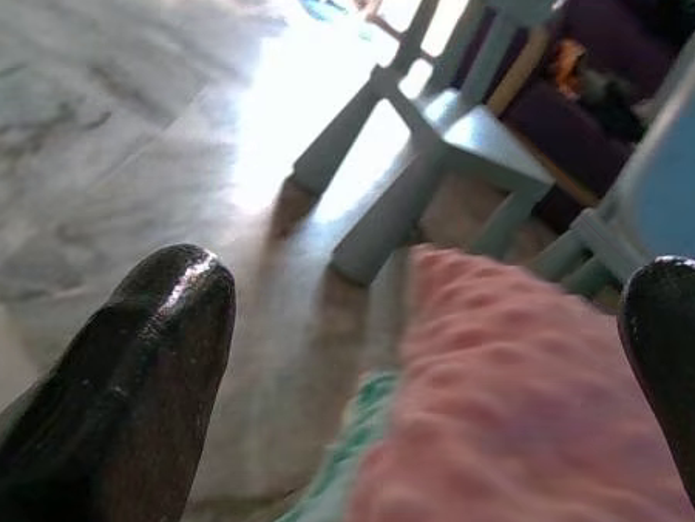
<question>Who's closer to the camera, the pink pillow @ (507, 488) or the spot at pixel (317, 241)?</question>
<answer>The pink pillow @ (507, 488)</answer>
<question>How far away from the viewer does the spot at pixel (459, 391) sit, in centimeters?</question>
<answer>18.0 cm</answer>
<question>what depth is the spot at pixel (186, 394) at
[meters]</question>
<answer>0.084 m</answer>
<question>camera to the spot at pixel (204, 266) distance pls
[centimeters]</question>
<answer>9.6 cm</answer>
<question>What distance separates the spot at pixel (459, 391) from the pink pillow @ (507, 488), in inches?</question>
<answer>1.5 in</answer>
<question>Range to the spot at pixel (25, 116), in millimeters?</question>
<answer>933 mm</answer>
